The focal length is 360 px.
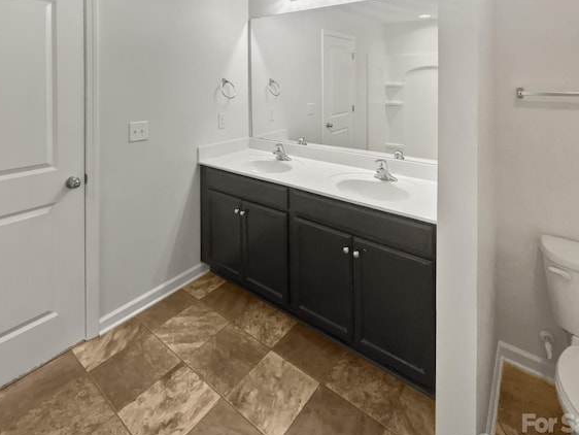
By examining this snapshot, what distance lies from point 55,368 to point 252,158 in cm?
173

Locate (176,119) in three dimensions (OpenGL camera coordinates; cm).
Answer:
(-72, 63, -235)

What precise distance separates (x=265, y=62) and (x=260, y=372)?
217 cm

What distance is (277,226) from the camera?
2098 millimetres

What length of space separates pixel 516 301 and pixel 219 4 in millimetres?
2572

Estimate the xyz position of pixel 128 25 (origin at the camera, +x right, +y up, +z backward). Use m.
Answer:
(-0.87, 1.04, -2.00)

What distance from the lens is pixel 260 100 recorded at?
2821 millimetres

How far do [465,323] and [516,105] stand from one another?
3.51 feet

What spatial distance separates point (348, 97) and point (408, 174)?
641mm

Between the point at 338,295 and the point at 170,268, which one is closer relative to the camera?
the point at 338,295

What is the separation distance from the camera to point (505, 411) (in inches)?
60.9

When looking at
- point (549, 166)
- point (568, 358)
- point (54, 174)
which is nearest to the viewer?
point (568, 358)

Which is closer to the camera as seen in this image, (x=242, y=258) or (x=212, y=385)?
(x=212, y=385)

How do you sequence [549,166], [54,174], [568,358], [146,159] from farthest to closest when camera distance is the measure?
[146,159] > [54,174] > [549,166] > [568,358]

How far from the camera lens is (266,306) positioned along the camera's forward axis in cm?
234

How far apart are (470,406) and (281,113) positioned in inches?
87.6

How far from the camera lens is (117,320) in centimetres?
217

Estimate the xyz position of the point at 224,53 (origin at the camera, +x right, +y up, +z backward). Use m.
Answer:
(-0.46, 1.16, -2.60)

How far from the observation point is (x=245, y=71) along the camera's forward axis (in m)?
2.80

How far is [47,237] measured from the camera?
181 cm

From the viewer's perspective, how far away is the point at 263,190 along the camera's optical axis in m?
2.15

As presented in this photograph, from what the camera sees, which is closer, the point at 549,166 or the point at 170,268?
the point at 549,166

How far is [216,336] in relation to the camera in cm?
207
